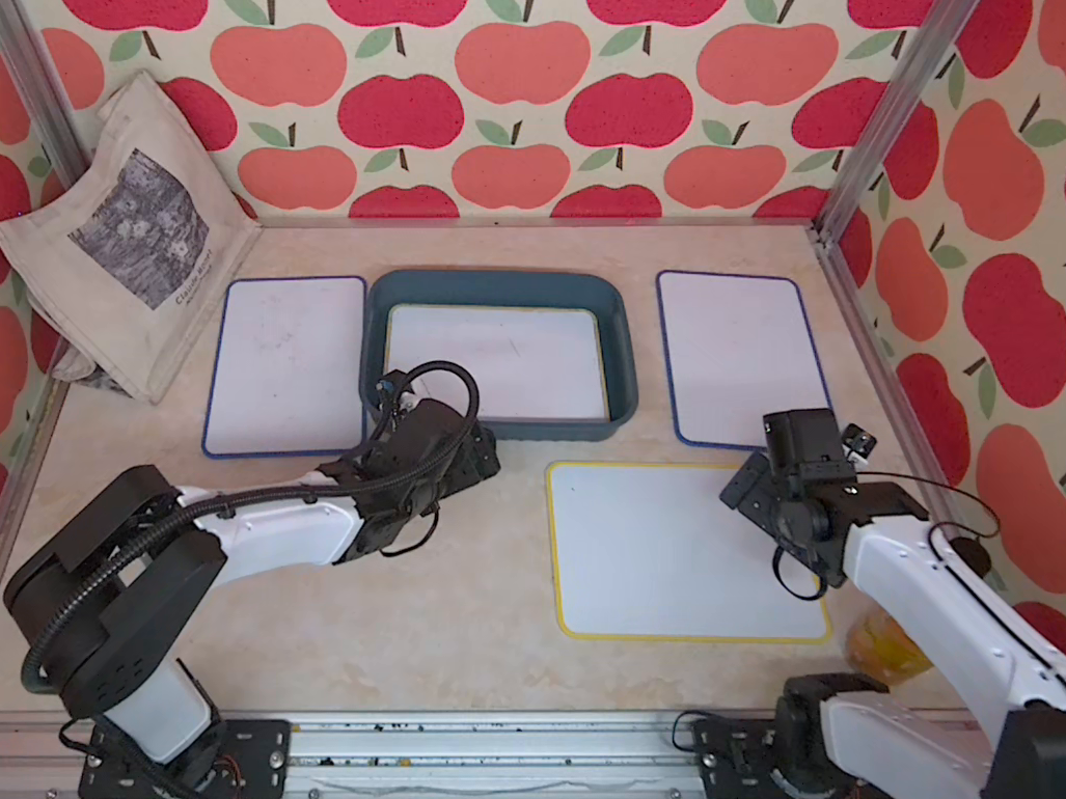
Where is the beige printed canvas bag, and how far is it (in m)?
(124, 271), 1.041 m
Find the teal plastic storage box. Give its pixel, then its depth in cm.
(525, 288), 106.8 cm
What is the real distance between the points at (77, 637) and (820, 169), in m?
1.188
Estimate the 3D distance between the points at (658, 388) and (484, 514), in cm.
30.5
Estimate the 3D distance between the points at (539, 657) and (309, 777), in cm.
26.1
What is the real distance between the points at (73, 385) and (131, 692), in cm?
64.0
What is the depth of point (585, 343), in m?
1.067
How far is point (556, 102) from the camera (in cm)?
110.8
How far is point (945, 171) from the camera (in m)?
1.011
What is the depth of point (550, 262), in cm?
117.9
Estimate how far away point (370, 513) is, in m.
0.644
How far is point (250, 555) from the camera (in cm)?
51.7
